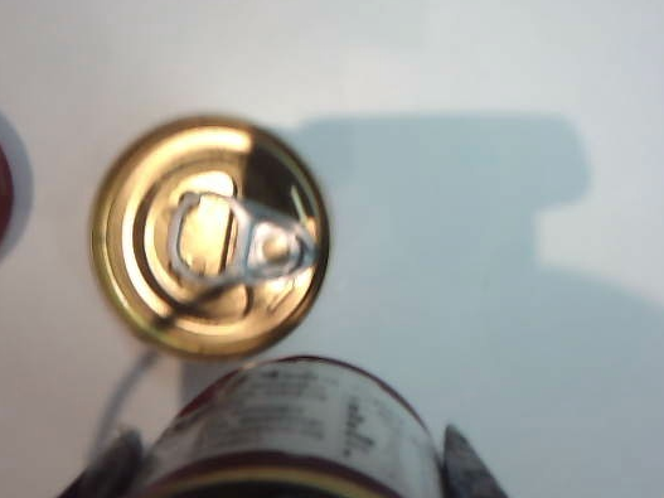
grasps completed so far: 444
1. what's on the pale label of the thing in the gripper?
Blurry dark printed text
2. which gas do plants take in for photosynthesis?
Plants take in carbon dioxide for photosynthesis.
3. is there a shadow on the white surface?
Yes, a big one on the right
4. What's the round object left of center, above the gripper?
It's a can with a gold-colored lid and a silver pull tab.
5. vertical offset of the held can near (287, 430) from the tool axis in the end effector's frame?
Around 18 mm up, I think.
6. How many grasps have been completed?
444 grasps have been completed so far.
